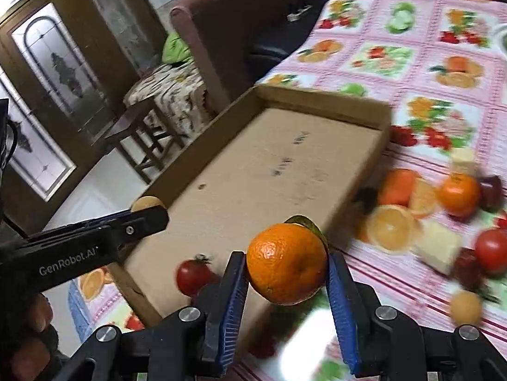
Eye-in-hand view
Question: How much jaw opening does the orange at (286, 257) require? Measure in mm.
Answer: 32 mm

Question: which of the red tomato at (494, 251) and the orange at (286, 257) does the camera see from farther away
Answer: the red tomato

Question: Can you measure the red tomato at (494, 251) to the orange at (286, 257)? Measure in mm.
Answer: 156 mm

